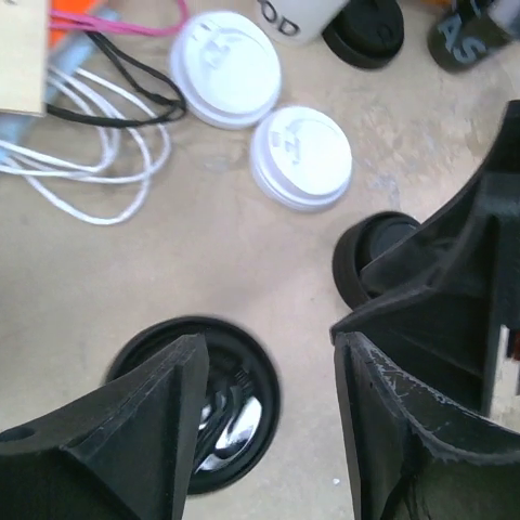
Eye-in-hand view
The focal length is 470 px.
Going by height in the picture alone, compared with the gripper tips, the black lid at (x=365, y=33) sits higher.
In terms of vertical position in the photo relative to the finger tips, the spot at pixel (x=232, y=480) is further down.
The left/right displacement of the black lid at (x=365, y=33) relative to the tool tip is 7.1 centimetres to the right.
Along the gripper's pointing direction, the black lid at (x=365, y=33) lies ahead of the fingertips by 36.5 centimetres.
